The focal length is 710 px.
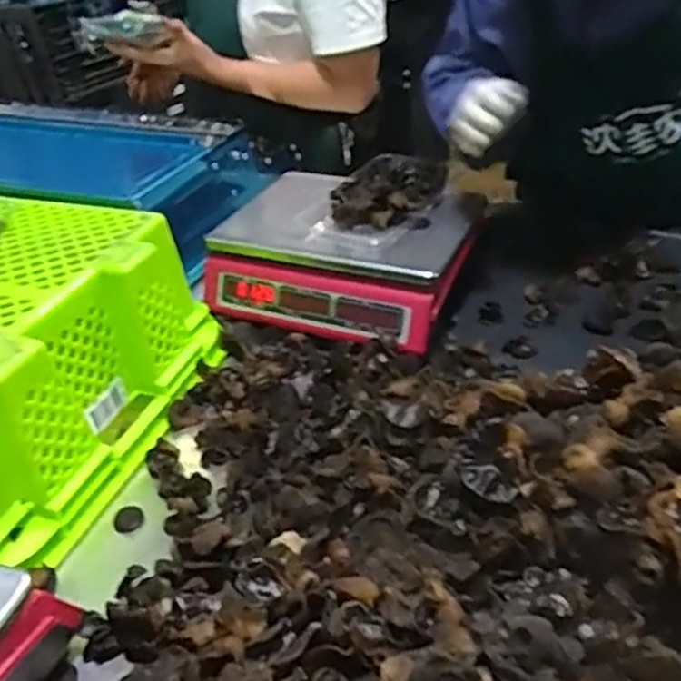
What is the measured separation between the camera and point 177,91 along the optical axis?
1.28 meters

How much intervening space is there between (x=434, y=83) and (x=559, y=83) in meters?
0.20

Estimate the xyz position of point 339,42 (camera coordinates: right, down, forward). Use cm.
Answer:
(-0.2, -46.9, 112.2)

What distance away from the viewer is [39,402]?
0.59 metres

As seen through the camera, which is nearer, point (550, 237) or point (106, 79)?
point (550, 237)

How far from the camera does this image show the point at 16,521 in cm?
59.3

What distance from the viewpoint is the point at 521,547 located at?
1.522 ft

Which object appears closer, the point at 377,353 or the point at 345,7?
the point at 377,353

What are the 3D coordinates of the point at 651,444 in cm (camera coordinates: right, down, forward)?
(20.2, 6.8, 46.4)

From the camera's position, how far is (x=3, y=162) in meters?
1.09

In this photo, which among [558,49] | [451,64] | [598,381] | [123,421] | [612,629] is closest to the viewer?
[612,629]

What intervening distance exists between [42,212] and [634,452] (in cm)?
65.0

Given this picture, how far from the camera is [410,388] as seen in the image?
70.0 cm

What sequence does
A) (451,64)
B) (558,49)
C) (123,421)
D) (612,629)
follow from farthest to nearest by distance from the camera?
(451,64) → (558,49) → (123,421) → (612,629)

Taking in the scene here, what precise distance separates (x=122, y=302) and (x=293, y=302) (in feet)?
0.68

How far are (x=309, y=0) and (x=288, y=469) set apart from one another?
0.80m

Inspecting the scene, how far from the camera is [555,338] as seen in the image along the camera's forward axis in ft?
2.82

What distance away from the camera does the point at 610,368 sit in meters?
0.50

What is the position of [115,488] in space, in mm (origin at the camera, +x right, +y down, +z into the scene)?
(-209, 138, 666)

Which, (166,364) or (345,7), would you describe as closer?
(166,364)

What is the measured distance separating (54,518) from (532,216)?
842mm

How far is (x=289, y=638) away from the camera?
456mm

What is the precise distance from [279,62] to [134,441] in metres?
0.74
